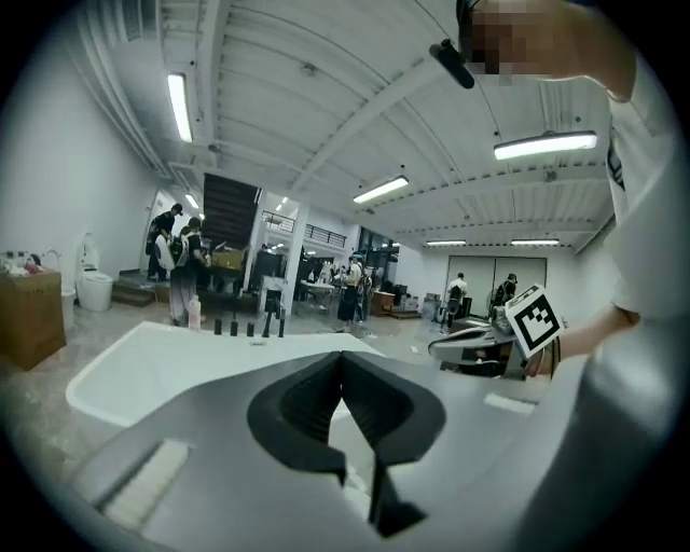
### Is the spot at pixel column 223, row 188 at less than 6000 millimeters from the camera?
yep

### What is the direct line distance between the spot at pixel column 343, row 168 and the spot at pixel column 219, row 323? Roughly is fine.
Roughly 297 centimeters.

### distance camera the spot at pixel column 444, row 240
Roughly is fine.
463 centimeters or so.

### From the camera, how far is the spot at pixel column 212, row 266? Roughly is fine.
About 241 centimeters from the camera.

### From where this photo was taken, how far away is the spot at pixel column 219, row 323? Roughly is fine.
That's 84 centimeters.

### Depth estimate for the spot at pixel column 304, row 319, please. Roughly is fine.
It's roughly 345 centimeters from the lens.

